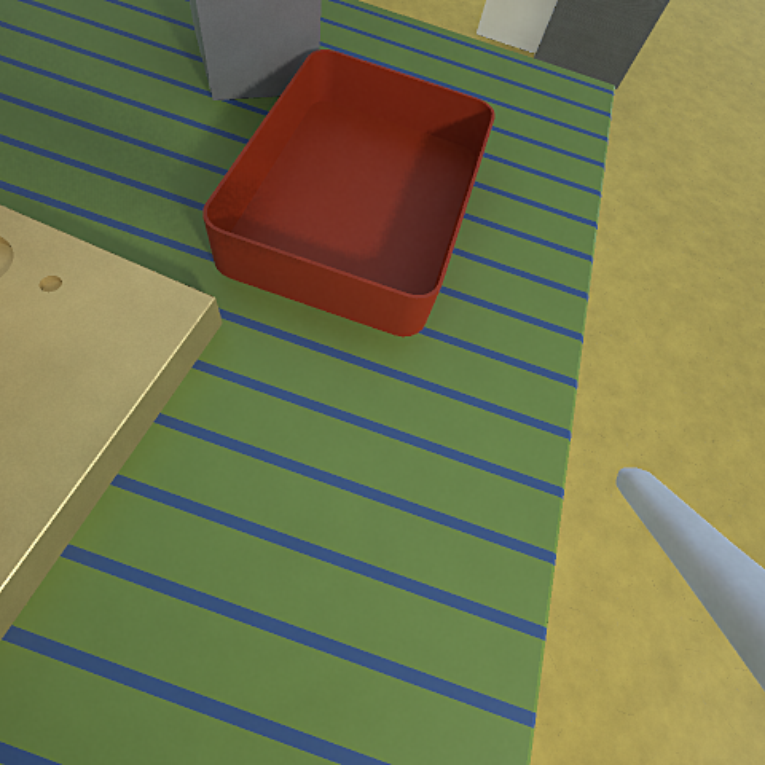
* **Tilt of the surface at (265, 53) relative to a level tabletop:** 90 degrees
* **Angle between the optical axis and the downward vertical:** 28 degrees
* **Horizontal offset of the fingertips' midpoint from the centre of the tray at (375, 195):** 16.8 cm
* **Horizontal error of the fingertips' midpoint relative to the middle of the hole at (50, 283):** 13.4 cm
